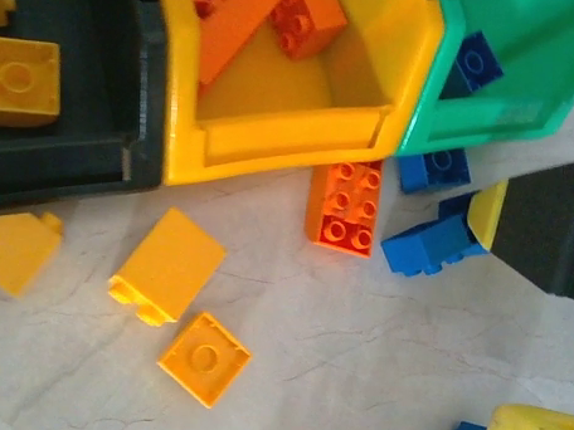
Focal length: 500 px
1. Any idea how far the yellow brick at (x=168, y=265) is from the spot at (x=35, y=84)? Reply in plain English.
Roughly 93 millimetres in a straight line.
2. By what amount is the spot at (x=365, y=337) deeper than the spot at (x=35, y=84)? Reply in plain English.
Just about 72 millimetres.
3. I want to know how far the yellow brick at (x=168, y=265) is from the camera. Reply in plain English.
Close to 200 millimetres.
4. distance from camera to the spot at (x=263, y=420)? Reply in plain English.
Maybe 236 millimetres.
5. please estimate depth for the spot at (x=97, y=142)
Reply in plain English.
The camera is 184 millimetres from the spot at (x=97, y=142).
